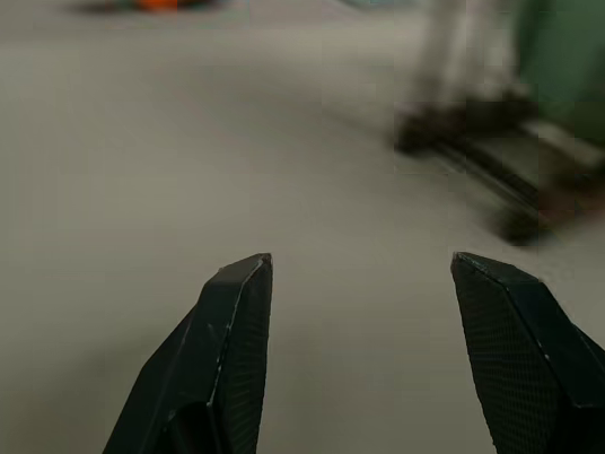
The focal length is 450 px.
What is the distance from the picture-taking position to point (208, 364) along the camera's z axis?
0.208 ft

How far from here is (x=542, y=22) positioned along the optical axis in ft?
0.891

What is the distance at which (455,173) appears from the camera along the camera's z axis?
0.271 m

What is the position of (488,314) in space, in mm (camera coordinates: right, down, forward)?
(35, 16, 81)

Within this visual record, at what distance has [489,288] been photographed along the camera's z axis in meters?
0.081

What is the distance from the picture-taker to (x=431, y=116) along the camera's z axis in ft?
0.940

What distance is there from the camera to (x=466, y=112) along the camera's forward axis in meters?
0.299

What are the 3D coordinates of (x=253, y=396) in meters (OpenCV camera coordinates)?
(-0.008, 0.029, 0.075)

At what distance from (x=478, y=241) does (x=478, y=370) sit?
0.478 feet

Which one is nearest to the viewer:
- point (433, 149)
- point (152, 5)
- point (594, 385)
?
point (594, 385)

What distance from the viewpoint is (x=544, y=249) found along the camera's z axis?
0.222 meters

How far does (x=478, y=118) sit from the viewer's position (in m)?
0.298

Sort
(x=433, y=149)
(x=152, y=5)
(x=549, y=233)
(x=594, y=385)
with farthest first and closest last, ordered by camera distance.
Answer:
(x=152, y=5)
(x=433, y=149)
(x=549, y=233)
(x=594, y=385)

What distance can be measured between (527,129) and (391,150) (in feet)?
0.399

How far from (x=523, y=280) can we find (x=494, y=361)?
1.5 cm

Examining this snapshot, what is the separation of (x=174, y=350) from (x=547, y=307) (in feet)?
0.194

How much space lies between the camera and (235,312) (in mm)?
71

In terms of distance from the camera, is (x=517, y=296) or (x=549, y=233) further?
(x=549, y=233)

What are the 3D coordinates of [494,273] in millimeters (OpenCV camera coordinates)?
(36, 9, 81)

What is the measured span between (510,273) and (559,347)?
1.9cm

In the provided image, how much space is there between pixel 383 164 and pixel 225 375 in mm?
223

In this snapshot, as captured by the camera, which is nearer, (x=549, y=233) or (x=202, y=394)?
(x=202, y=394)

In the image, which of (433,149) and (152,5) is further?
(152,5)
